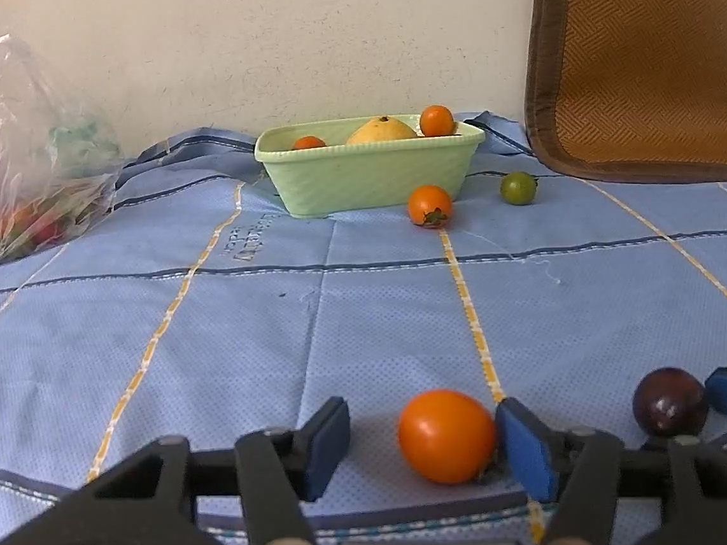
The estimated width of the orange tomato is 2.9 cm.
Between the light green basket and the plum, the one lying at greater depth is the light green basket.
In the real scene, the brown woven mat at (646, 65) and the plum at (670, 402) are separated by 49.0 cm, point to point.
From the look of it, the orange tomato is 29.8 cm from the camera.
